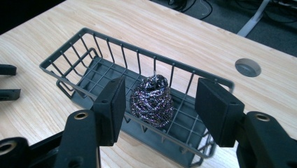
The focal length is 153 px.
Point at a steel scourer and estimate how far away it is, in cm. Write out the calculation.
Location: (151, 100)
Endpoints: (134, 88), (173, 109)
Span in the image = √((173 - 134)² + (109 - 88)²) = 44 px
Actual span ≈ 5.3 cm
Distance from the camera = focal length · actual span / span in the image = 153 · 5.3 / 44 = 18.4 cm
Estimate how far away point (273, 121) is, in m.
0.06
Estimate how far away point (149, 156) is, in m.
0.23
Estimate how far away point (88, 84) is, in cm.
27.0
